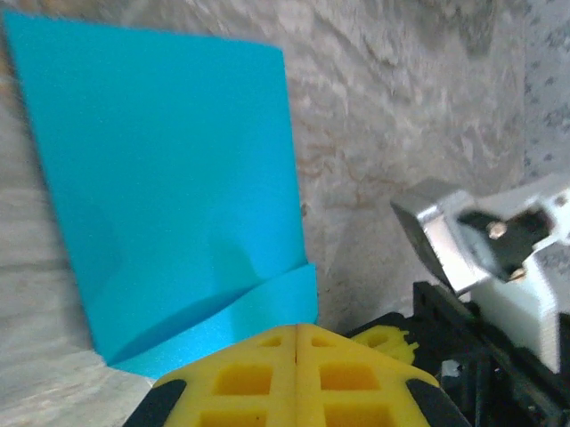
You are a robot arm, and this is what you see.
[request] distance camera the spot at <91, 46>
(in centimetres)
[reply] Approximately 9.7 cm.
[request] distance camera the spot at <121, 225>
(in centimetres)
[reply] Approximately 10.6 cm.
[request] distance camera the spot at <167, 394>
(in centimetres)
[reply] Approximately 6.0 cm.
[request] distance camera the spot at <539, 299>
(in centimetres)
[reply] Approximately 13.1 cm.
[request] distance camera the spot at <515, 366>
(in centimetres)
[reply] Approximately 13.5 cm.
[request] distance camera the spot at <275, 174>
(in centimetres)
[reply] Approximately 14.9 cm.
